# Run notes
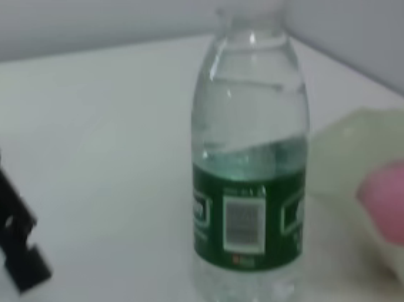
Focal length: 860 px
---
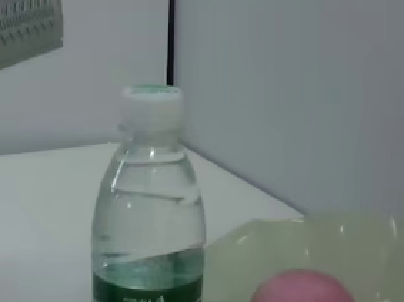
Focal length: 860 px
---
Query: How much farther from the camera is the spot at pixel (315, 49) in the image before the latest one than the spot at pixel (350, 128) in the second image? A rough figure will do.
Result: 21 cm
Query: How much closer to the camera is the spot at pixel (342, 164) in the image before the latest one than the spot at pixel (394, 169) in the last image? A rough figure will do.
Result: 11 cm
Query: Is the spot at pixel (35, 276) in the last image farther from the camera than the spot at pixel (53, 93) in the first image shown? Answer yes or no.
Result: No
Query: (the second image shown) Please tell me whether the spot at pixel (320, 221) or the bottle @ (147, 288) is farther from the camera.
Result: The spot at pixel (320, 221)
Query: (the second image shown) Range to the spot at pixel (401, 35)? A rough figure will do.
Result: 65 cm
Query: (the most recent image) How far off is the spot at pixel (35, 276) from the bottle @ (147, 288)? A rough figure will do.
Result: 23 cm
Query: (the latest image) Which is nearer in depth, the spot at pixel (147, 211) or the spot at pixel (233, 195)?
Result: The spot at pixel (147, 211)
